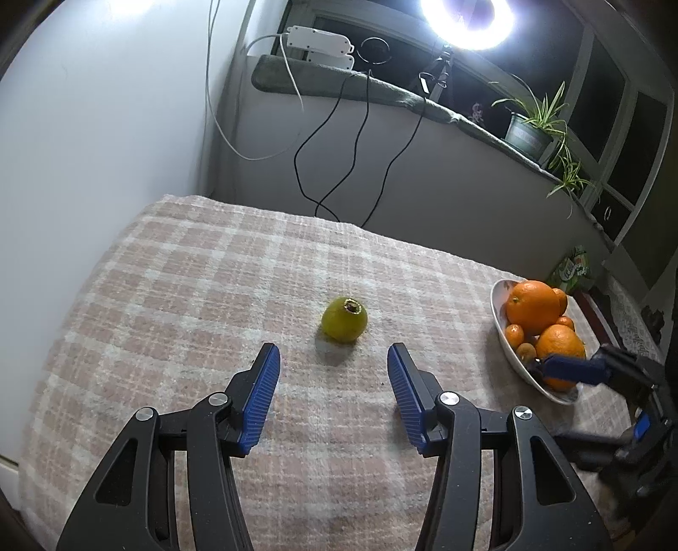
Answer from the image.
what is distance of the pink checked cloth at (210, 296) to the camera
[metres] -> About 0.188 m from the camera.
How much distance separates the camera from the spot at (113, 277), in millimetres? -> I'd say 164 mm.
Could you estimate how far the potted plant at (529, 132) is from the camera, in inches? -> About 19.2 in from the camera.
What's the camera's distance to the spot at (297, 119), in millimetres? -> The spot at (297, 119) sits about 436 mm away.
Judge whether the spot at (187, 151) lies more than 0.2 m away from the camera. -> Yes
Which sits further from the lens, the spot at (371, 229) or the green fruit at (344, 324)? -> I'd go with the spot at (371, 229).
